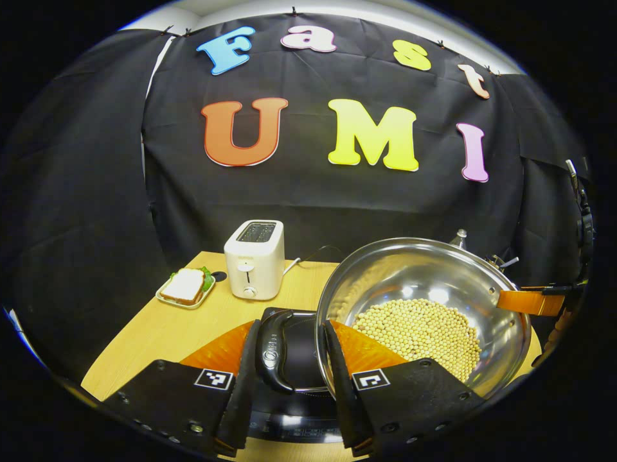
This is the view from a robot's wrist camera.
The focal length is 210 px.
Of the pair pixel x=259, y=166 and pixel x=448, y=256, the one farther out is pixel x=259, y=166.
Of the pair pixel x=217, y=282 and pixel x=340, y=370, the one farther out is pixel x=217, y=282.
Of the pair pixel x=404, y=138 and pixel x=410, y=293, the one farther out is pixel x=404, y=138.
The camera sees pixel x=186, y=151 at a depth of 621 mm.
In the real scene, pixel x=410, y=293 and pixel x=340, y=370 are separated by 203 mm, point to point.
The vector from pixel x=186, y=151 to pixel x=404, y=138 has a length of 819 mm.
